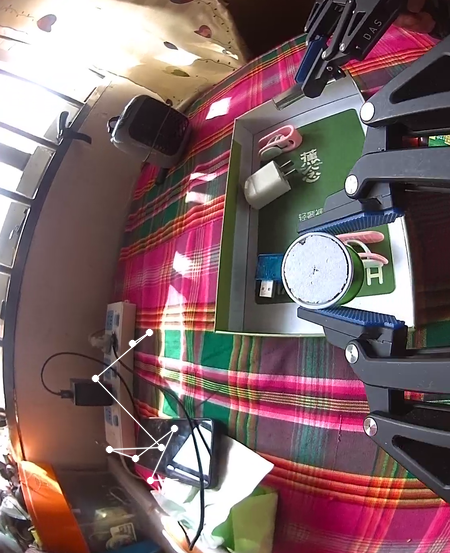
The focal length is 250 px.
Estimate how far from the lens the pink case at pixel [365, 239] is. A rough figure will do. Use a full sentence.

Seen from the camera, the pink case at pixel [365, 239] lies at a depth of 0.15 meters.

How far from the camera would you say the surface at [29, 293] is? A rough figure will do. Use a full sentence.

The camera is separated from the surface at [29, 293] by 0.36 meters.

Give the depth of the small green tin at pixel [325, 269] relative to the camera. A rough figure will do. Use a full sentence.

The distance between the lens and the small green tin at pixel [325, 269] is 0.10 meters.

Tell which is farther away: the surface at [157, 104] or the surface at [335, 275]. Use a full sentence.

From the camera's viewpoint, the farther of the surface at [157, 104] and the surface at [335, 275] is the surface at [157, 104].

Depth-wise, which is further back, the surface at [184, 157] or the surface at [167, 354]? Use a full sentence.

Of the two, the surface at [184, 157] and the surface at [167, 354], the farther is the surface at [184, 157].

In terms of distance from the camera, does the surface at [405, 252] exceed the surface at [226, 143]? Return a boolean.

False

